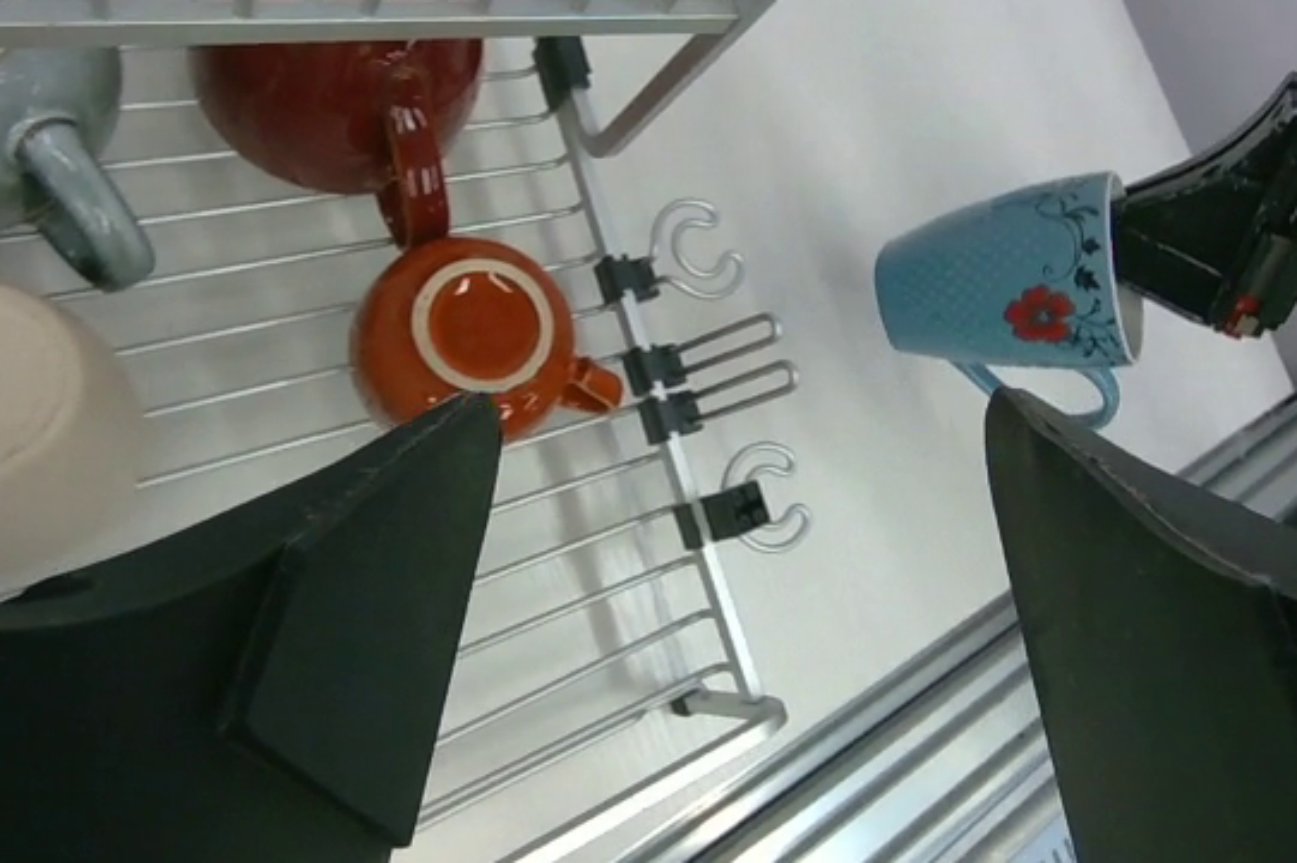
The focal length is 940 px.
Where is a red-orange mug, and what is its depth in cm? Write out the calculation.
Pixel: (466, 315)
Edges: (355, 375), (568, 311)
Size in the image = √((568 - 355)² + (375 - 311)²) = 222 px
Physical size ≈ 7.8 cm
Depth = focal length · physical size / size in the image = 940 · 7.8 / 222 = 33.0 cm
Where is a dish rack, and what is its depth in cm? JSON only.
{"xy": [605, 682], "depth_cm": 42.2}
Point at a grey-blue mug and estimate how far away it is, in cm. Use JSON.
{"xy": [998, 281], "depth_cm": 38.9}
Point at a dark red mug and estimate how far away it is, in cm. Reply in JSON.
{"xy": [327, 113], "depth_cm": 33.3}
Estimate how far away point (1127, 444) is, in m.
0.65
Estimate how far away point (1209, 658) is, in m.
0.08
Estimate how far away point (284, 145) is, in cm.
34.6
